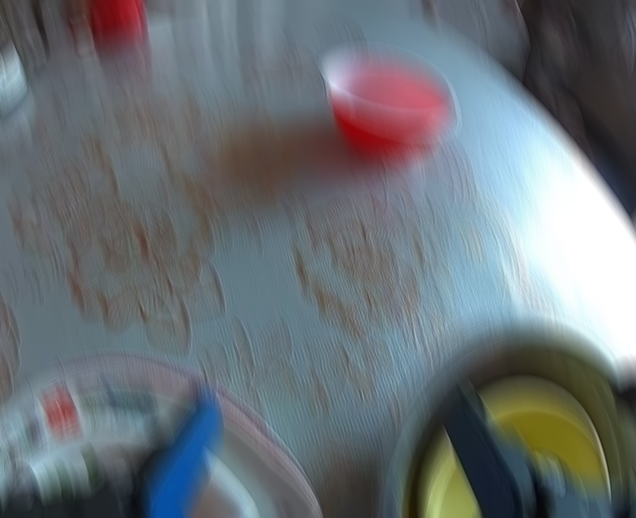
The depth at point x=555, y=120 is 193.2 cm.
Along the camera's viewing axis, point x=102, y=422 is 14.2 cm out.
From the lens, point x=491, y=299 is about 24.3 cm away.
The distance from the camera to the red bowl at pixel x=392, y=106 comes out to 33.7 cm.
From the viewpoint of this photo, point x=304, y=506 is 13.1 cm away.
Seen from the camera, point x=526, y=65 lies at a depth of 193.7 cm.
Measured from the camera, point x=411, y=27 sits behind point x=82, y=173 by 23.6 cm.
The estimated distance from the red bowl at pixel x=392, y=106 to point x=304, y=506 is 33.5 cm.
